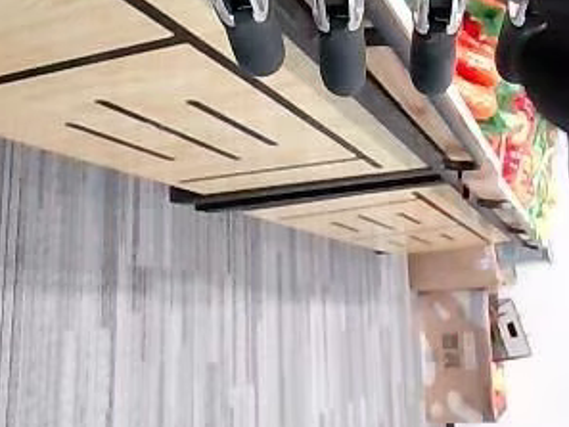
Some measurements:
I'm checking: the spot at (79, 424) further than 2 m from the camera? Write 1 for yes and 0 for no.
0

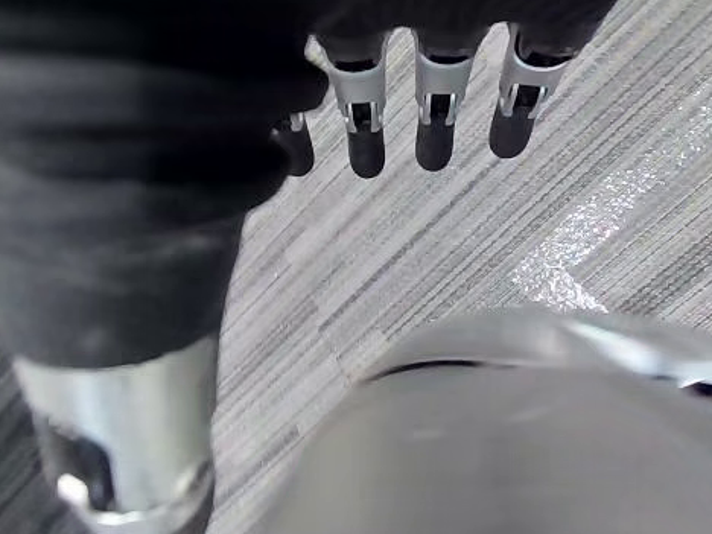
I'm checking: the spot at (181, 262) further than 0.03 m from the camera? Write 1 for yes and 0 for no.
1

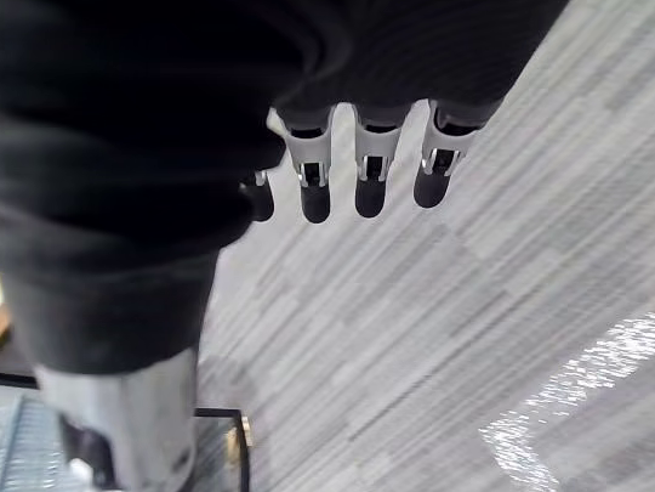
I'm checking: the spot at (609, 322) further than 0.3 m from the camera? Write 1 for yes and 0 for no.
1

